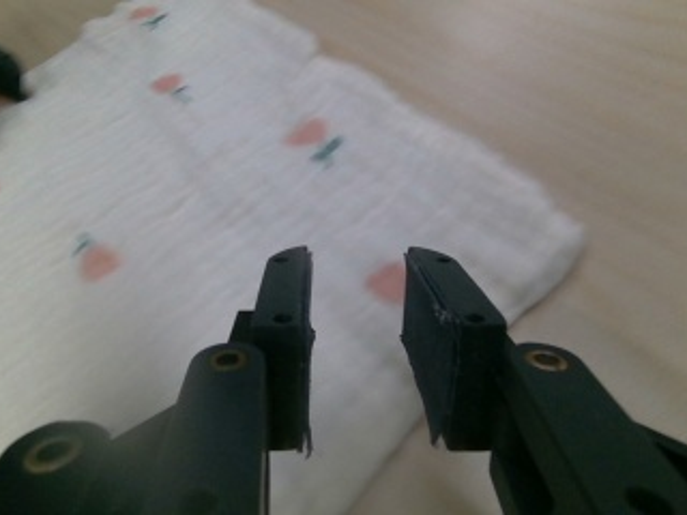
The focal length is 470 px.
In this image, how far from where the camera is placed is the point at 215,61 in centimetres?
22.8

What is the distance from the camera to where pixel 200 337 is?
0.487ft

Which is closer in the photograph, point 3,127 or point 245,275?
point 245,275

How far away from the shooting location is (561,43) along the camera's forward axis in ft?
0.630

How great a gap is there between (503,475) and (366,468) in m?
0.058

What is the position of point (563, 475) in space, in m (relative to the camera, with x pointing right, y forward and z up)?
(0.024, 0.053, -0.024)

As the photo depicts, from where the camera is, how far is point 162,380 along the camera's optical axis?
14.3cm

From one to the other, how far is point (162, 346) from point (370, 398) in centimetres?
7.0

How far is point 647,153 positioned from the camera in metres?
0.158

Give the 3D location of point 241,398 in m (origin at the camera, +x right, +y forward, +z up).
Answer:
(-0.014, 0.061, -0.019)

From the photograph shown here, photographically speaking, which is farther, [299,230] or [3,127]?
[3,127]

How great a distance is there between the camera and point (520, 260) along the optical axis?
0.478ft

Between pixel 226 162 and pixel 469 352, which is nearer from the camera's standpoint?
pixel 469 352

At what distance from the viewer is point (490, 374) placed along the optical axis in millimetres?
75

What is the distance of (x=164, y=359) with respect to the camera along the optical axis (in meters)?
0.146

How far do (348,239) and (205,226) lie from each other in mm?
56

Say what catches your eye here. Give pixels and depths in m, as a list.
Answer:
- cloth [185, 215]: 0.177 m
